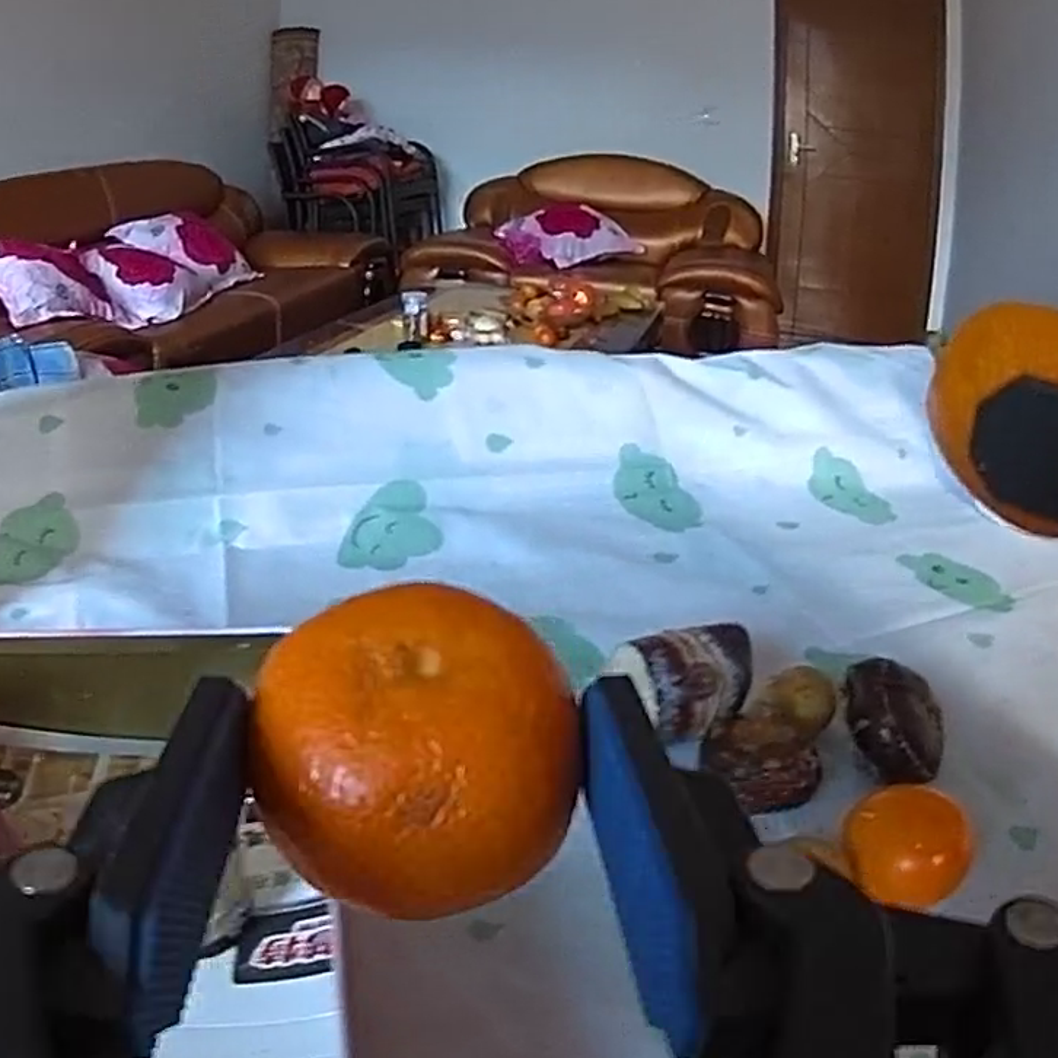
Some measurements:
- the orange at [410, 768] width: 4 cm
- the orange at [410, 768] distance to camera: 10 cm
